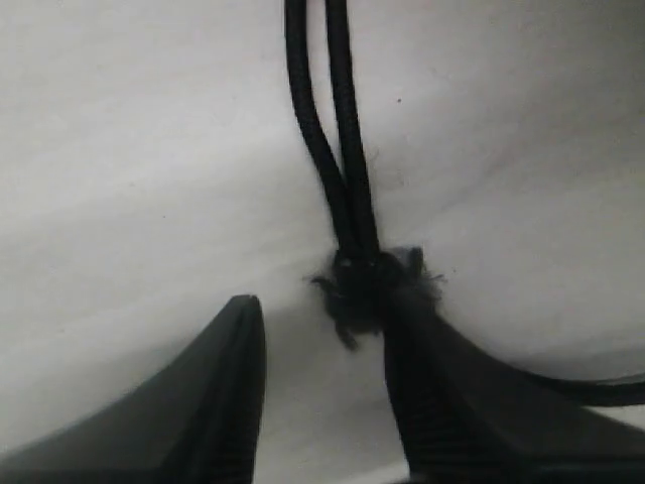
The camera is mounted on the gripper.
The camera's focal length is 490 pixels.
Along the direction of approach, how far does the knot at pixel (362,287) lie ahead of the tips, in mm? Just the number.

46

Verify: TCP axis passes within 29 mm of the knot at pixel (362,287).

Yes.

